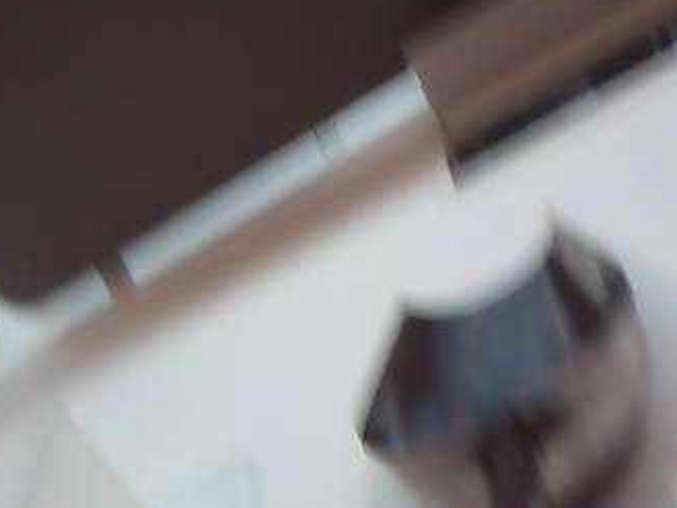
Q: From this vantage point, how far off is pixel x=461, y=371? Use a full sentence.
A: The image puts pixel x=461, y=371 at a depth of 40.0cm.
Q: Report the depth value at pixel x=560, y=216. Use a full sentence.
A: Looking through the camera, pixel x=560, y=216 is about 50.4cm away.
Q: Tell me if pixel x=503, y=321 is beyond 90cm from the camera. Yes or no?
A: No
